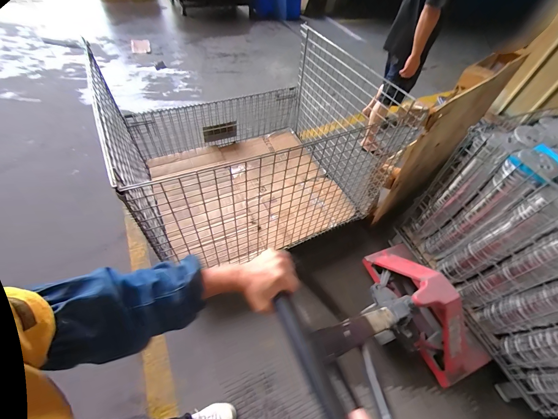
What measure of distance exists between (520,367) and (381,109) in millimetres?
1388

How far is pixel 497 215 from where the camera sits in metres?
1.08

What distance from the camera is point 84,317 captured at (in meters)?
0.29

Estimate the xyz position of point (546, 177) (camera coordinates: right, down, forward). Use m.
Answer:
(0.914, -0.109, 0.865)

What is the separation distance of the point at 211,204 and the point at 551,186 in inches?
45.86

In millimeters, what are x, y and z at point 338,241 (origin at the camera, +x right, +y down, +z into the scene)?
(413, 222, 1746)

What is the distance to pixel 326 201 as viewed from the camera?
1.25 metres

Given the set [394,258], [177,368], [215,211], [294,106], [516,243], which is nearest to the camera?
[215,211]

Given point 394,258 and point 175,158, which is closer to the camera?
point 394,258

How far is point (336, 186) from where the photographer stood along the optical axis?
1183mm

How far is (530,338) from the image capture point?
1063 mm

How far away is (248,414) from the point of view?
3.579 feet

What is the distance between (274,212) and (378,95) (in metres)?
0.87

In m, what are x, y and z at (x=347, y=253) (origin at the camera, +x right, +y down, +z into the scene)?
(0.470, 0.299, 1.725)

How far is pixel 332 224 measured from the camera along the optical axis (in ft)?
4.91

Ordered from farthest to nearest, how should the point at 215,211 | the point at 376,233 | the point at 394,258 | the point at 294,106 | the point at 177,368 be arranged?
the point at 294,106, the point at 376,233, the point at 394,258, the point at 177,368, the point at 215,211

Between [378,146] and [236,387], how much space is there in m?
1.25

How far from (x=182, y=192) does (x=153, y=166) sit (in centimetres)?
114.7

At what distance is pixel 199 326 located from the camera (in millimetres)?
1291

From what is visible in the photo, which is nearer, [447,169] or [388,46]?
[447,169]

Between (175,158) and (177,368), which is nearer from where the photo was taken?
(177,368)

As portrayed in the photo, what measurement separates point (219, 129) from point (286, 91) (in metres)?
0.57

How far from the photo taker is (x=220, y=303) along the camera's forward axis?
1.34m
